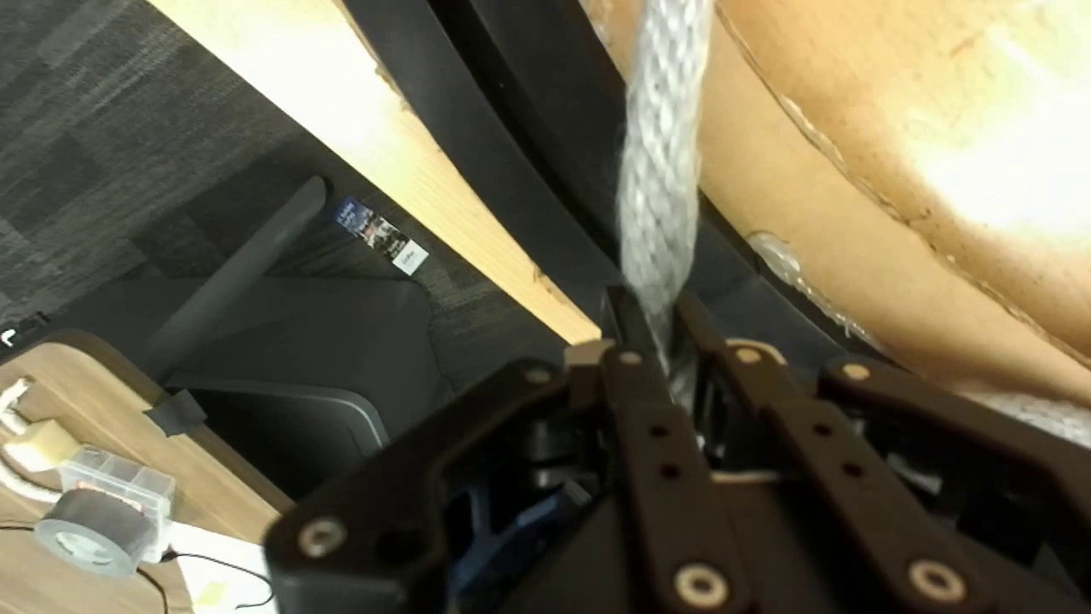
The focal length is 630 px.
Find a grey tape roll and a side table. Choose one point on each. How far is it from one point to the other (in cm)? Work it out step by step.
Grey tape roll: pixel (103, 510), depth ~ 73.2 cm
Side table: pixel (98, 400), depth ~ 70.1 cm
Offset across the image ~ 13.4 cm
Depth offset = 73.2 - 70.1 = 3.1 cm
Distance = sqrt(offset across the image**2 + depth offset**2) = sqrt(13.4**2 + 3.1**2) = 13.8 cm
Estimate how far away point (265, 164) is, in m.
1.236
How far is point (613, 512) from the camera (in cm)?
8.8
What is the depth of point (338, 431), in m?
1.046
